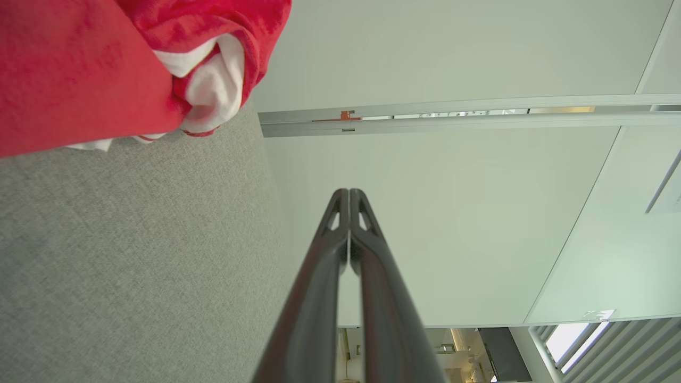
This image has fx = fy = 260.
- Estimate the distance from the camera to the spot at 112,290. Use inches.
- 5.8 inches
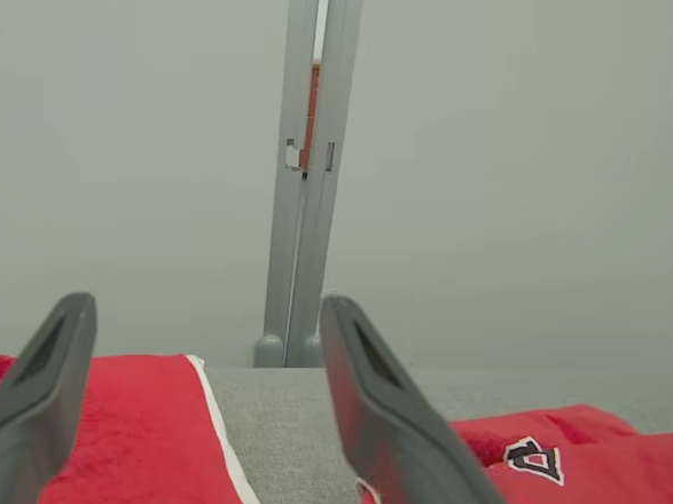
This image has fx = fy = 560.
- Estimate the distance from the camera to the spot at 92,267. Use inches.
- 25.9 inches
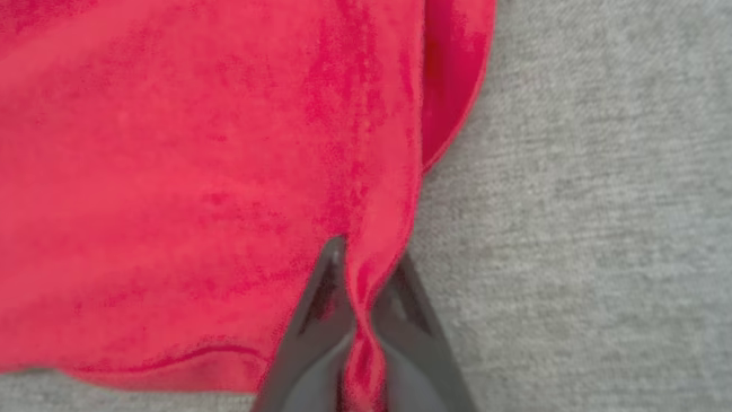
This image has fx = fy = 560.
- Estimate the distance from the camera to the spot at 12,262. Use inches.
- 4.3 inches
